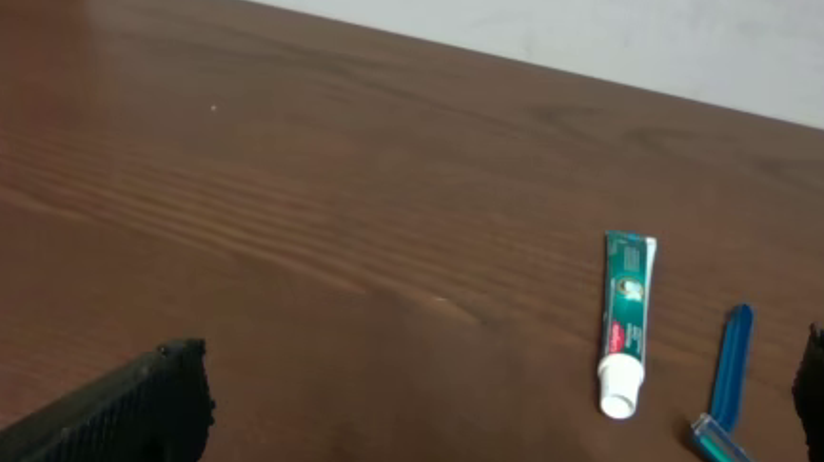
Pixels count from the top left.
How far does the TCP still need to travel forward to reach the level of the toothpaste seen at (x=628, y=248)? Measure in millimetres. 237 mm forward.
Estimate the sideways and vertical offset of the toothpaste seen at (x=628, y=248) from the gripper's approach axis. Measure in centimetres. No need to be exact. Go 8 cm to the right and 15 cm down.
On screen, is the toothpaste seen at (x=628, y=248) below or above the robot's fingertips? The toothpaste seen at (x=628, y=248) appears above the robot's fingertips in the shot.
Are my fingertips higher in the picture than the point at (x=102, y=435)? Yes.
